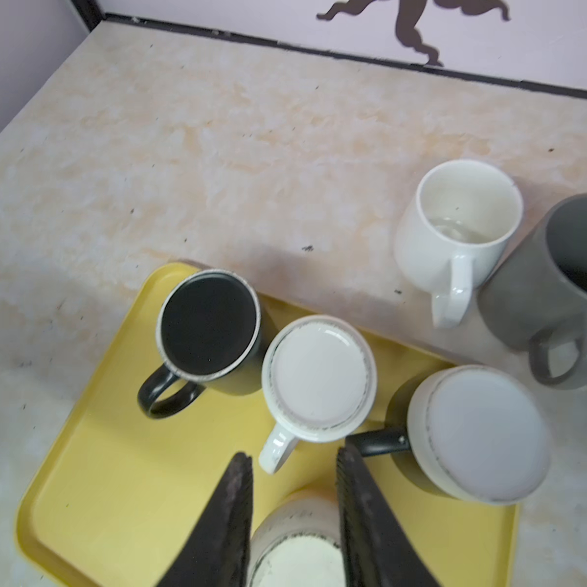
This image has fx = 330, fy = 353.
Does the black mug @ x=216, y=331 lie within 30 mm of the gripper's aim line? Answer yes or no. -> No.
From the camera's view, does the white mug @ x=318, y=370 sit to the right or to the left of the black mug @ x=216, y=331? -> Right.
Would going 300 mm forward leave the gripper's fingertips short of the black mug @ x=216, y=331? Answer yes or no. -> No.
